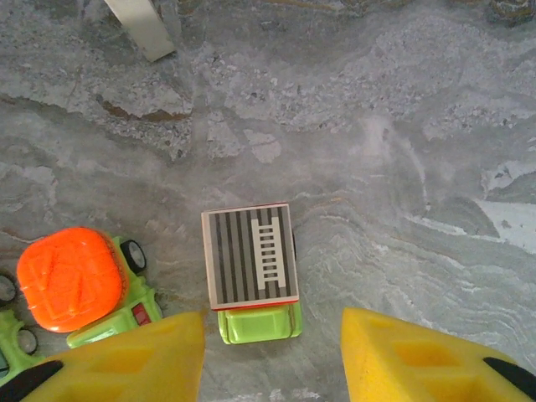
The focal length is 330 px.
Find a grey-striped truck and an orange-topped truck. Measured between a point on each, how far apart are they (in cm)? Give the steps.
Grey-striped truck: pixel (249, 268), depth ≈ 9.4 cm
Orange-topped truck: pixel (75, 280), depth ≈ 9.4 cm
Difference across the image ≈ 5.1 cm
Depth difference = 9.4 - 9.4 = 0.0 cm
Total distance = √(difference across the image² + depth difference²) = √(5.1² + 0.0²) = 5.1 cm
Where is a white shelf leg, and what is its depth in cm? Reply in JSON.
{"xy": [138, 25], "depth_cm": 11.0}
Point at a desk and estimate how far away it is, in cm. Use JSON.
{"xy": [402, 167], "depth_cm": 13.3}
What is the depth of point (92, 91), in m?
0.135
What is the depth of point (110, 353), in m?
0.070
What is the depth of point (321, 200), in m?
0.132
